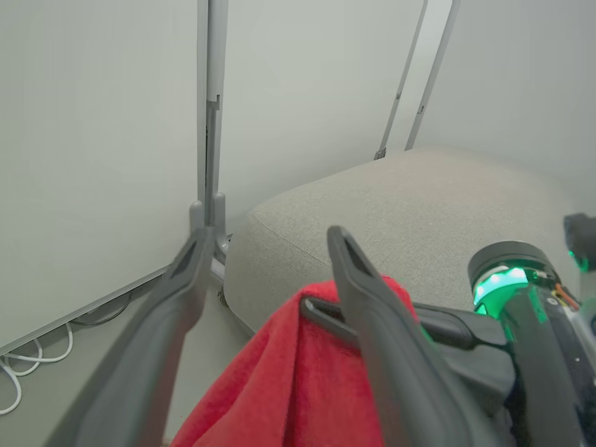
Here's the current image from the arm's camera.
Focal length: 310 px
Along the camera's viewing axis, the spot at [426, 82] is 53.5 inches out.
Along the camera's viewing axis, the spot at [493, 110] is 47.9 inches out.
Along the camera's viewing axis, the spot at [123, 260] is 26.3 inches out.
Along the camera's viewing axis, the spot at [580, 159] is 43.6 inches out.
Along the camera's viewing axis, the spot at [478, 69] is 47.2 inches out.
